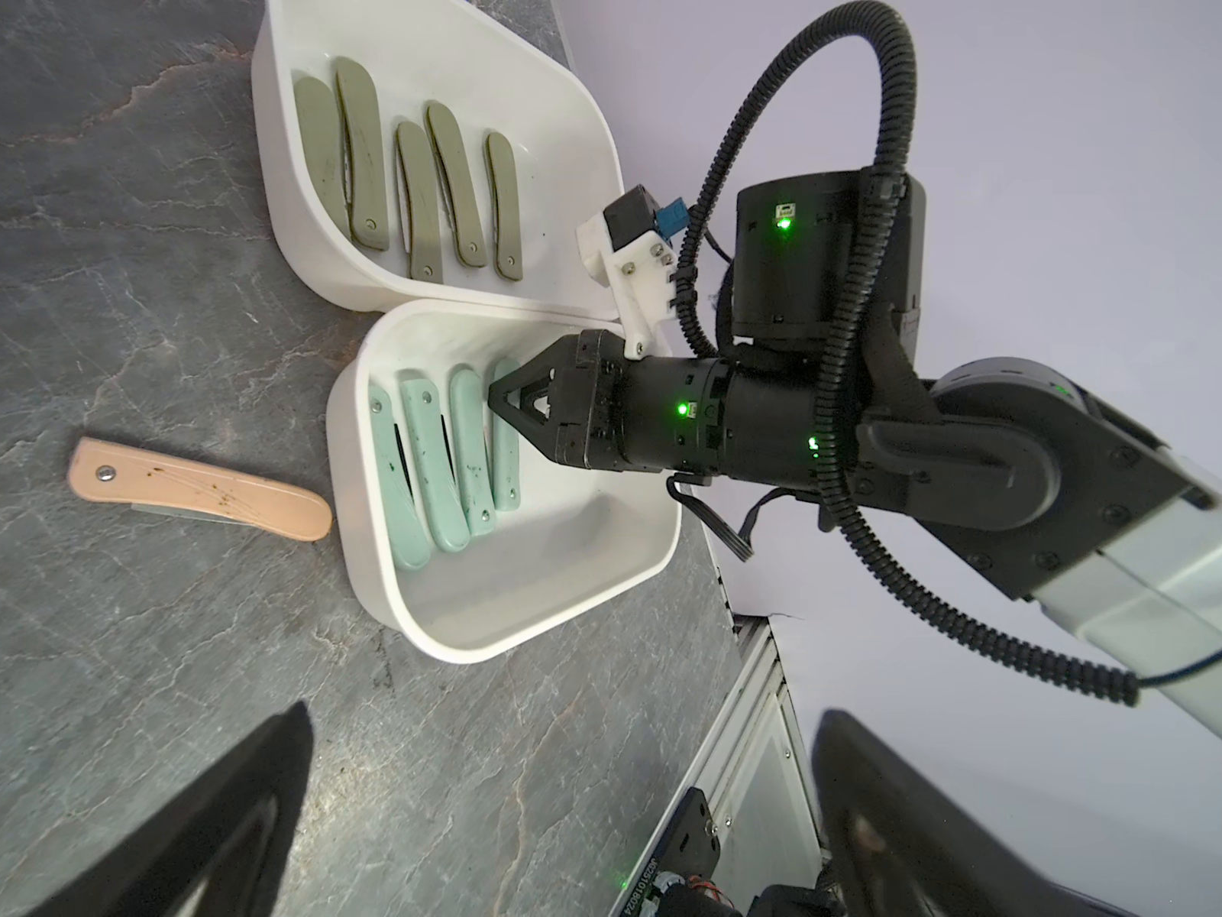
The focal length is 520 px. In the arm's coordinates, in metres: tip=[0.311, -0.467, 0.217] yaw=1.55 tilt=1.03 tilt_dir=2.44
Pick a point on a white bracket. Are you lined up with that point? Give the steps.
White bracket: at (633, 277)
Where the gripper would land, going straight down: (225, 661)
Gap right in the picture ≈ 0.110 m
Gap up in the picture ≈ 0.160 m
Picture right, in the arm's axes = (cos(yaw), sin(yaw)) = (cos(1.55), sin(1.55)) = (0.021, 1.000)
Picture up, in the arm's axes = (-sin(yaw), cos(yaw)) = (-1.000, 0.021)
Move = gap right × picture right + gap up × picture up = 0.110 × (0.021, 1.000) + 0.160 × (-1.000, 0.021) = (-0.158, 0.113) m
New position = tip + move = (0.311, -0.467) + (-0.158, 0.113) = (0.153, -0.354) m
Distance to move = √((-0.158)² + 0.113²) = 0.194 m
Lined up (within 0.02 m)? 0.194 ≥ 0.02, so no
